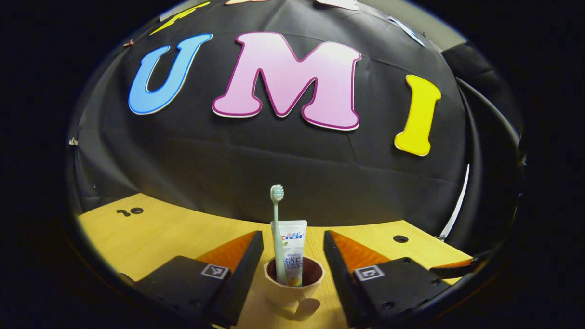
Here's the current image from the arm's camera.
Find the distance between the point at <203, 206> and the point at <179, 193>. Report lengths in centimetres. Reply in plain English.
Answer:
The distance separating the point at <203, 206> and the point at <179, 193> is roughly 10 cm.
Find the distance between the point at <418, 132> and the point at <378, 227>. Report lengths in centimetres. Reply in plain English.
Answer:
The distance separating the point at <418, 132> and the point at <378, 227> is roughly 38 cm.
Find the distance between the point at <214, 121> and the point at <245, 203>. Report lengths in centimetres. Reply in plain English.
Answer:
The distance separating the point at <214, 121> and the point at <245, 203> is roughly 27 cm.
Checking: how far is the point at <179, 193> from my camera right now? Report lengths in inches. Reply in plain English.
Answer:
The point at <179, 193> sits 16 in from the camera.
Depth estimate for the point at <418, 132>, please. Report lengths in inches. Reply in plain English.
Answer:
Measured from the camera, the point at <418, 132> is 15 in away.
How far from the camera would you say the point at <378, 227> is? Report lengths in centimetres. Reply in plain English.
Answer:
In this image, the depth of the point at <378, 227> is roughly 42 cm.
